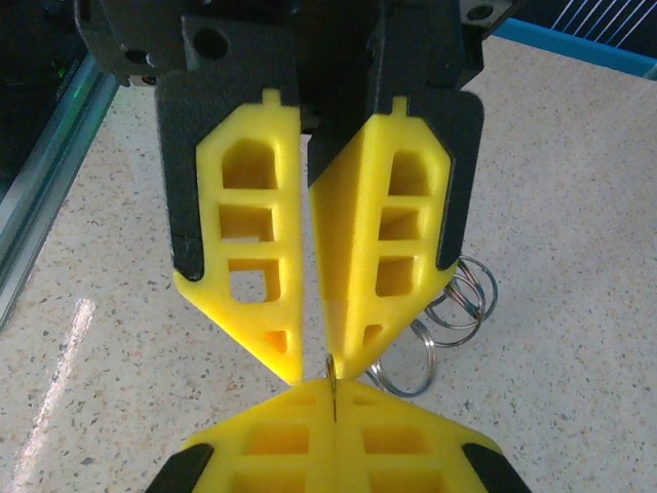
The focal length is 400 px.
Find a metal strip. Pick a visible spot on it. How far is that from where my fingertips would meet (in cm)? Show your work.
Where the fingertips would meet: pixel (336, 400), depth ≈ 9.3 cm
Metal strip: pixel (33, 200), depth ≈ 26.1 cm
Ahead = object depth − fingertip depth = 26.1 − 9.3 = 16.8 cm
Right of the fingertips ≈ -19.6 cm
Down from the fingertips ≈ -6.7 cm
Distance = √(ahead² + right² + down²) = √(16.8² + (-19.6)² + (-6.7)²) = 26.7 cm
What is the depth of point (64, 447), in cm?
20.0
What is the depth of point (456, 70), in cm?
8.4
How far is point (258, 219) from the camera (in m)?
0.085
